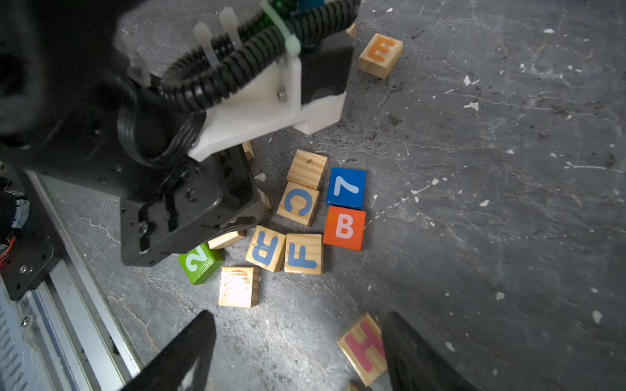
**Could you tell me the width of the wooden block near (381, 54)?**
3.2 cm

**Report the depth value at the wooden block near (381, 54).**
I'd estimate 20.7 cm.

